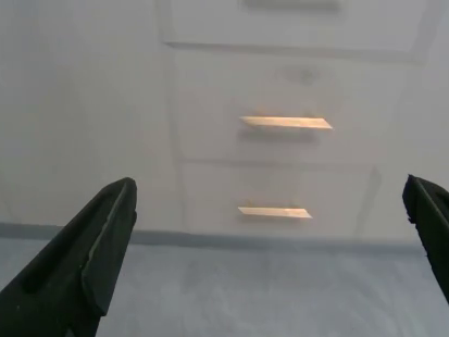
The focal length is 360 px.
> Please, the length of the drawer at pixel 232,85?
A. 40 cm
B. 19 cm
A
> What's the distance from my viewpoint to the drawer at pixel 232,85?
A. 121 cm
B. 62 cm
C. 468 cm
D. 238 cm
B
